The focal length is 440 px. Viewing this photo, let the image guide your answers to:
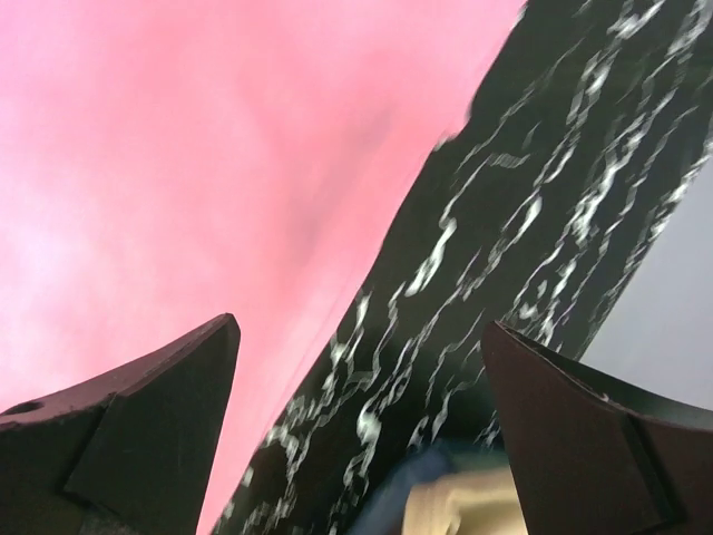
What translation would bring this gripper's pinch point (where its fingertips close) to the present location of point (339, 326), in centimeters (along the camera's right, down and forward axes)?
(-1.2, 1.4, 12.3)

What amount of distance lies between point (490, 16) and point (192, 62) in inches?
6.57

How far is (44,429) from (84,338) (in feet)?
0.583

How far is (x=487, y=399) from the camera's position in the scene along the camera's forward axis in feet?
1.172

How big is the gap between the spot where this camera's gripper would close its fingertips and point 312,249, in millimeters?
106

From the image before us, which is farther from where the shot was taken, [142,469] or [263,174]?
[263,174]

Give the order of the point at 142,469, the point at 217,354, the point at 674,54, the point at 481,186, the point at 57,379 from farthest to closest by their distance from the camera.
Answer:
the point at 674,54 > the point at 481,186 > the point at 57,379 > the point at 217,354 > the point at 142,469

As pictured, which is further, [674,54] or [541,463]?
[674,54]

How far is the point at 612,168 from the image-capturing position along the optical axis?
0.330 m

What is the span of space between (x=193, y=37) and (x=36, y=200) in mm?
97

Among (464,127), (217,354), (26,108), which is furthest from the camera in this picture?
(464,127)

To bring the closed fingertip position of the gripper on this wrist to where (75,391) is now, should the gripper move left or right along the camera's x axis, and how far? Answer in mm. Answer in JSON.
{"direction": "left", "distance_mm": 54}

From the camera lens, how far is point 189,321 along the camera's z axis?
231mm

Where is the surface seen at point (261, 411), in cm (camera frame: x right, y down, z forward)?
(-6.2, 8.6, 26.9)

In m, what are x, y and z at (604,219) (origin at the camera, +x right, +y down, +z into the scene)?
(0.194, -0.042, 0.345)

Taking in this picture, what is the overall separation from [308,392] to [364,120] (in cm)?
16.9

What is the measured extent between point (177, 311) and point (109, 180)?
2.83 inches

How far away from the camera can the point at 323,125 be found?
0.743 feet

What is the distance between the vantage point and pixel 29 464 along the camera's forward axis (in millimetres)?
57

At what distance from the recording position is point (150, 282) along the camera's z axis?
216 mm

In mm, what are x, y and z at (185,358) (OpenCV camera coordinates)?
(-43, 21, 106)

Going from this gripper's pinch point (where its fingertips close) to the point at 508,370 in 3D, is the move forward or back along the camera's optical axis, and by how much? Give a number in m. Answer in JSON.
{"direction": "back", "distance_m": 0.029}

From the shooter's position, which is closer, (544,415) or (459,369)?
(544,415)

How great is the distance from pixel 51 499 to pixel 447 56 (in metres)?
0.255

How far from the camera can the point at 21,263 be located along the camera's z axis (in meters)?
0.190

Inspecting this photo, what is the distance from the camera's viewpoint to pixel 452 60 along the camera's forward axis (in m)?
0.245

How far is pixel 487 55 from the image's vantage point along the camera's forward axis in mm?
253
